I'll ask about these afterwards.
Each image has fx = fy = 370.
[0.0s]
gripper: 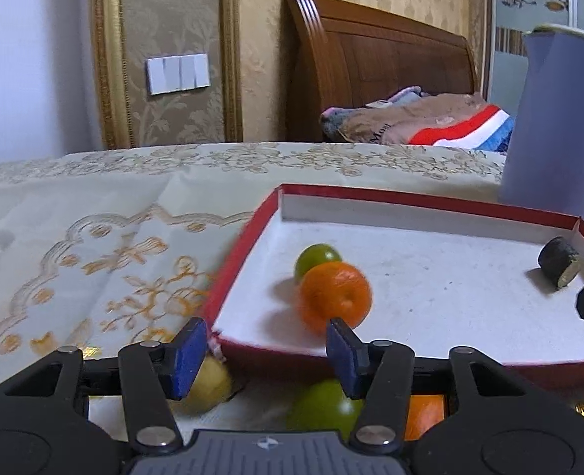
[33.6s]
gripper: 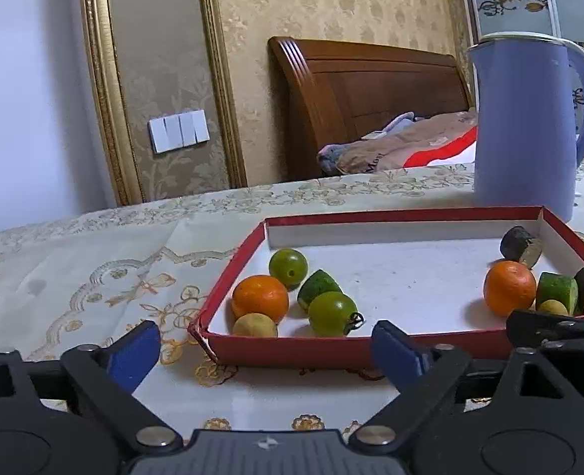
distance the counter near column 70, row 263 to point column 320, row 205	0.353 m
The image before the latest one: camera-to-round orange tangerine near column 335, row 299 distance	0.205 m
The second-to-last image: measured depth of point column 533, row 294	0.252 m
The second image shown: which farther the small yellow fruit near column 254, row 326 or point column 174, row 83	point column 174, row 83
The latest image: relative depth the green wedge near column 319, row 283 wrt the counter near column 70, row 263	-0.152 m
